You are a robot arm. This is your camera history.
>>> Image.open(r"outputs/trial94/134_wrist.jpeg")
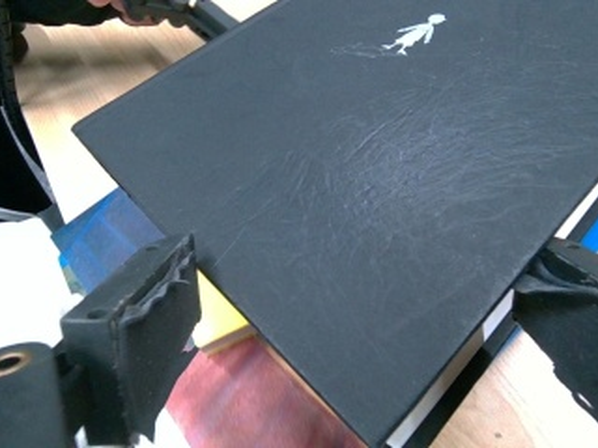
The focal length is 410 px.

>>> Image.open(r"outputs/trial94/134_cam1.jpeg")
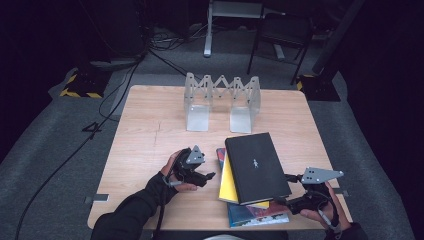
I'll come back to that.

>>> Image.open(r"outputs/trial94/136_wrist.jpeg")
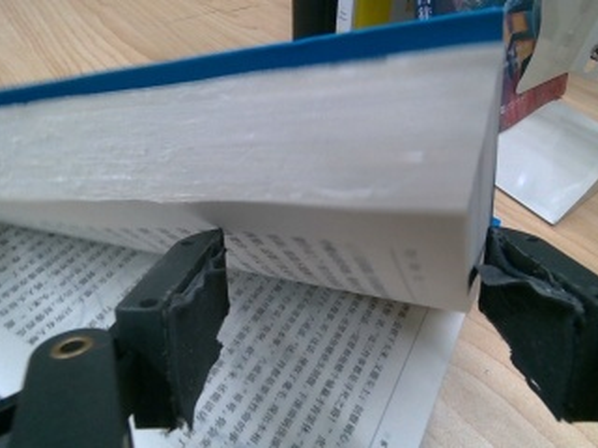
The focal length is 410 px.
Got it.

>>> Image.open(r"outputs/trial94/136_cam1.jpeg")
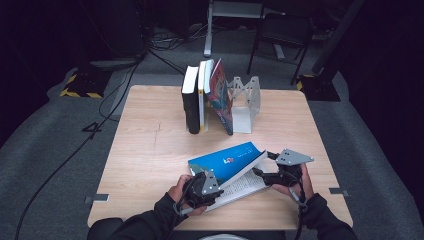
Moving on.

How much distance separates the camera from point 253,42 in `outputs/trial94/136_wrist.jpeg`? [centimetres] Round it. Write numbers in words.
Thirty-seven centimetres
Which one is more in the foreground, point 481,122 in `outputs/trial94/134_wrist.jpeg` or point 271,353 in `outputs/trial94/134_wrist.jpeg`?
Point 481,122 in `outputs/trial94/134_wrist.jpeg`
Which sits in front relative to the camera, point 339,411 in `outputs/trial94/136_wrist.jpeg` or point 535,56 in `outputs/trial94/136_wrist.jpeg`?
Point 339,411 in `outputs/trial94/136_wrist.jpeg`
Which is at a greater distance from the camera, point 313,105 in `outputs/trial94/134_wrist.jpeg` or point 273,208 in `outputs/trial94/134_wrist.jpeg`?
Point 313,105 in `outputs/trial94/134_wrist.jpeg`
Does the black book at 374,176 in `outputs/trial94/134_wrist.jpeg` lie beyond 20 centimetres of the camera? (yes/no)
No
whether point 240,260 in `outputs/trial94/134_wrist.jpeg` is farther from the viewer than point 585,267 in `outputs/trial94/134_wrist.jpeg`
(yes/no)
Yes
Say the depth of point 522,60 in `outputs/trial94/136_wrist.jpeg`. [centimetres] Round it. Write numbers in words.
Twenty-seven centimetres
